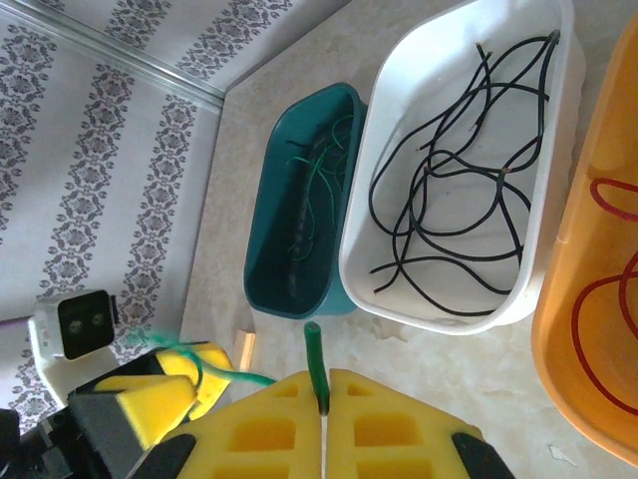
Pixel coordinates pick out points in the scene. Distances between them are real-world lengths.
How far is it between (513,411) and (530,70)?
0.842 ft

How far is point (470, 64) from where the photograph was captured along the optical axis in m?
0.34

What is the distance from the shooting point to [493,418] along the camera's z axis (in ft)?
0.91

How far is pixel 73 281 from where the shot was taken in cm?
70.4

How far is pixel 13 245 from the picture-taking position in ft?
2.14

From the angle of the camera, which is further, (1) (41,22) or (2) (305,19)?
(1) (41,22)

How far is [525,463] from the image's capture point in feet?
0.84

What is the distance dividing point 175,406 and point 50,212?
0.63m

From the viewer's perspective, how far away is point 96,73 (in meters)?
0.74

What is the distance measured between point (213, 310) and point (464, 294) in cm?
46.1

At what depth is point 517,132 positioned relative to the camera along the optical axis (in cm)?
30.6

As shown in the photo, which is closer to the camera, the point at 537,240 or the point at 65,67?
the point at 537,240

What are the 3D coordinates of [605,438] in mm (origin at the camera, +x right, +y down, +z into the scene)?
(130, 88, 176)

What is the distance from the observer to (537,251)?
0.22 metres

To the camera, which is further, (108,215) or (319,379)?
(108,215)

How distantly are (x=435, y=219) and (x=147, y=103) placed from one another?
694mm

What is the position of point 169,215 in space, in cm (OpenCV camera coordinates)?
(-31.3, -6.0, 82.1)

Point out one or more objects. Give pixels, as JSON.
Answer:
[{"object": "thin green cable", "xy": [313, 343]}]
